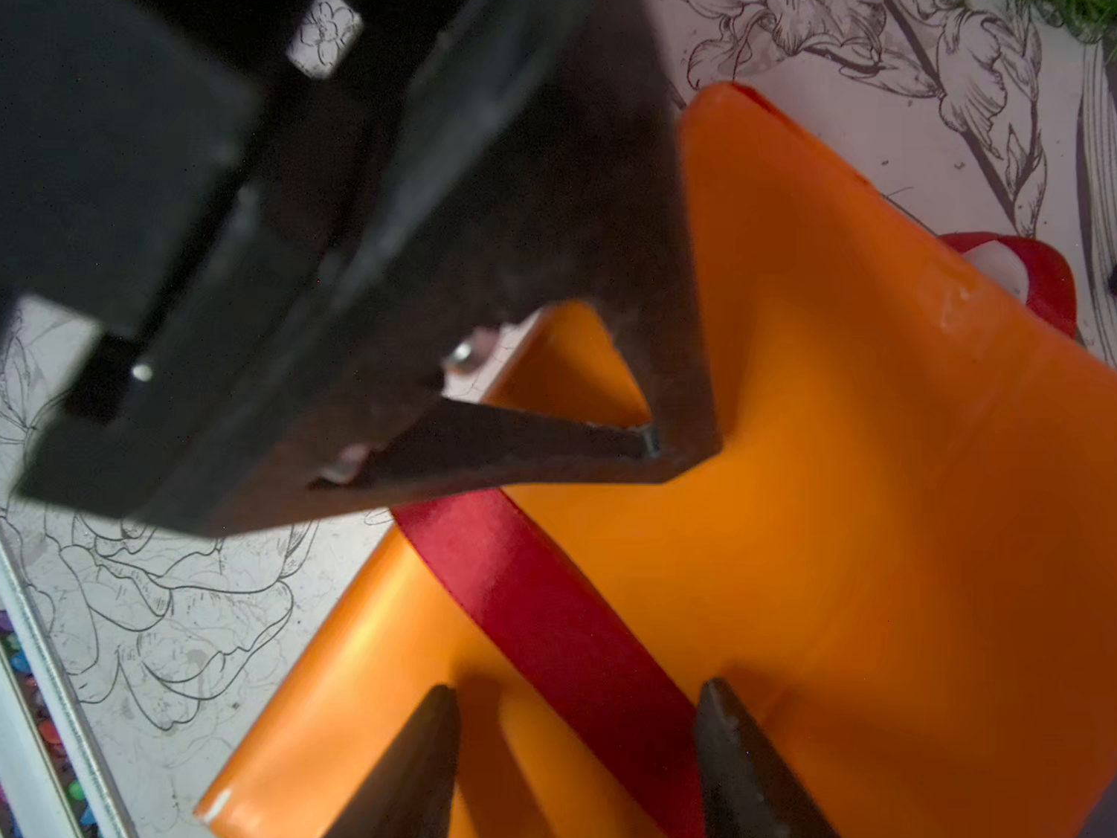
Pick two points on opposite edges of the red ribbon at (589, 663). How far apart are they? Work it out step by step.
Real span ≈ 2.0 cm
Edges: (546, 701), (628, 629)
Span in pixels = √((628 − 546)² + (701 − 629)²) = 109 px
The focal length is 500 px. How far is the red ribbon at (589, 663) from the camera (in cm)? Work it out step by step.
Distance = focal length × real span / span in pixels = 500 × 2.0 / 109 = 9.2 cm
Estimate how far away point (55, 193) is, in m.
0.034
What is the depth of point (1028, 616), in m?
0.095
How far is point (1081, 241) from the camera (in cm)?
20.8
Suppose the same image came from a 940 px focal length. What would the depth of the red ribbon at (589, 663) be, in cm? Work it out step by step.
Distance = focal length × real span / span in pixels = 940 × 2.0 / 109 = 17.2 cm
